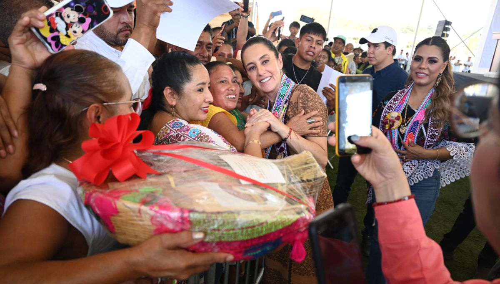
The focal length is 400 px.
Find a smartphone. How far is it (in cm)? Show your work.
Pixel: (353, 112)
Endpoints: (349, 155), (356, 75)
Span in pixels = √((356 - 349)² + (155 - 75)²) = 80 px
Actual span ≈ 16.3 cm
Depth = focal length × actual span / span in pixels = 400 × 16.3 / 80 = 81.5 cm
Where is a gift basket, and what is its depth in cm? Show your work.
Pixel: (196, 191)
Endpoints: (70, 166), (314, 214)
Span in pixels = √((314 - 70)² + (214 - 166)²) = 249 px
Actual span ≈ 43.2 cm
Depth = focal length × actual span / span in pixels = 400 × 43.2 / 249 = 69.4 cm
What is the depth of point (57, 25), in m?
0.911
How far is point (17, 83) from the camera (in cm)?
89.0
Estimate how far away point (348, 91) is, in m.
0.822
